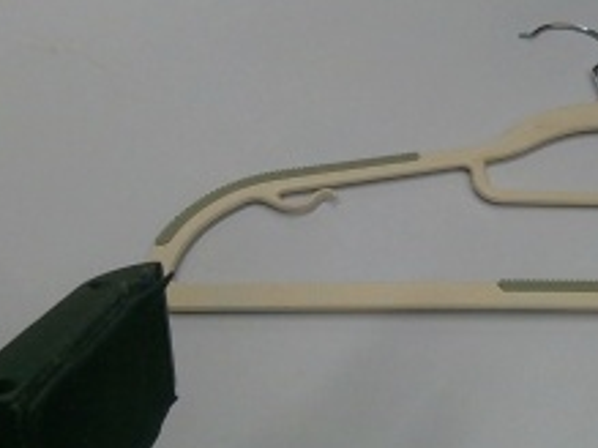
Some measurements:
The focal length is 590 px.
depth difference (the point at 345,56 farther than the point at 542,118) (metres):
0.043
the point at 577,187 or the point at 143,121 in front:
point at 577,187
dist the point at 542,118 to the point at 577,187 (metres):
0.049
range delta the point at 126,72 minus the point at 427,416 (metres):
0.141
